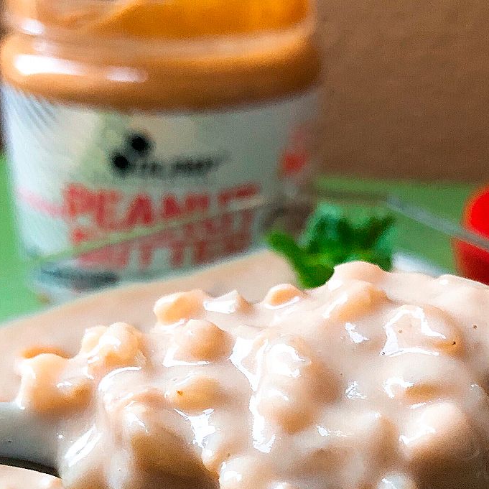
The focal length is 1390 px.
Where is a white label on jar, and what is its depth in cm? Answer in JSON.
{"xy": [151, 177], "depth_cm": 39.7}
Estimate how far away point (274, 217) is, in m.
0.421
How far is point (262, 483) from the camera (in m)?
0.266
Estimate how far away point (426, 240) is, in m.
0.428
